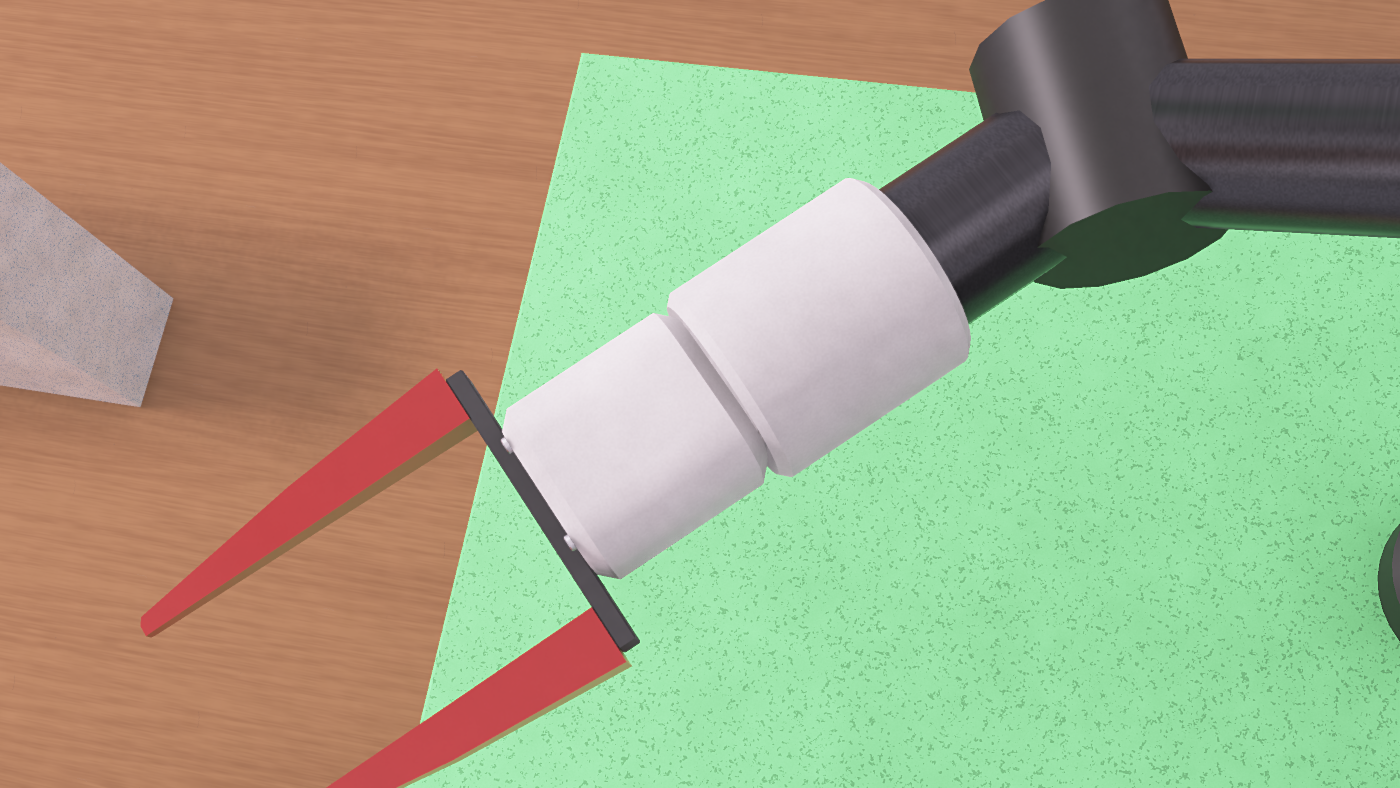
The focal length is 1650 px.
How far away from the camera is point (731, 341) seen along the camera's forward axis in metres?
0.46

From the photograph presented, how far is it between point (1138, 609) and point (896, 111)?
27.3cm

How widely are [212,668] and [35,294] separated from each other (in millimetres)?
431

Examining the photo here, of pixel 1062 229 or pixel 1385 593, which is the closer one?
pixel 1062 229

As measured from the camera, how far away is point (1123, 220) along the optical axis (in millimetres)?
476

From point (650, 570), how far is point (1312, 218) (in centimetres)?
39.4

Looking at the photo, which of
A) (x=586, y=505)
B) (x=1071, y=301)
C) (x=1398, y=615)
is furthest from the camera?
(x=1071, y=301)

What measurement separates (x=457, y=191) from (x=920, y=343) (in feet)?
4.83

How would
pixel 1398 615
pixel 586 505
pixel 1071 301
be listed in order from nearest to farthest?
pixel 586 505, pixel 1398 615, pixel 1071 301

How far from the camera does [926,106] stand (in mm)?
830

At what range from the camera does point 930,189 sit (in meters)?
0.48

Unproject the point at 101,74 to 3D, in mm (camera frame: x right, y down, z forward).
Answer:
(-729, -389, 2017)

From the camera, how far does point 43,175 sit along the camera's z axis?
1.99 meters

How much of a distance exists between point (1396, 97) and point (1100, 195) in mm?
81

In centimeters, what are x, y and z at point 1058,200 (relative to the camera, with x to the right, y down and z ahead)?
(10.3, -5.6, 47.6)

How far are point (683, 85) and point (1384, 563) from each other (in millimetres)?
408

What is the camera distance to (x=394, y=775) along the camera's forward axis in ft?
1.54

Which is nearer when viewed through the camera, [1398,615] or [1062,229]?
[1062,229]

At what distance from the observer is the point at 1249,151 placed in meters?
0.46

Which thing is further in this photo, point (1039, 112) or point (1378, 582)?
point (1378, 582)

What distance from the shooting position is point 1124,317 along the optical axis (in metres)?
0.78

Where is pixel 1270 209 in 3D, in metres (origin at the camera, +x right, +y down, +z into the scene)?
(0.160, -0.052, 0.465)

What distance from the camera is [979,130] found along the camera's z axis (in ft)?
1.62
